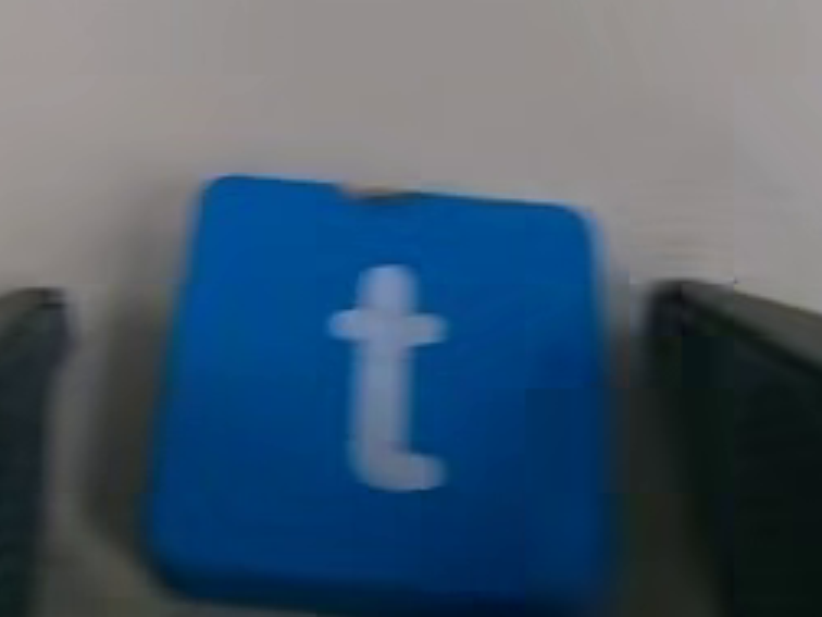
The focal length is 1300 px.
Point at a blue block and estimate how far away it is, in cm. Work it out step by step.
Position in the image: (386, 377)
Edges: (166, 383), (608, 424)
Span in the image = sqrt((608 - 166)^2 + (424 - 383)^2) = 444 px
True span: about 3.2 cm
Distance from the camera = focal length * true span / span in the image = 1300 * 3.2 / 444 = 9.4 cm
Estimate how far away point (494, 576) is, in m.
0.09
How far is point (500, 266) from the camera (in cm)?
10.0
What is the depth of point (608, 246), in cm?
11.3
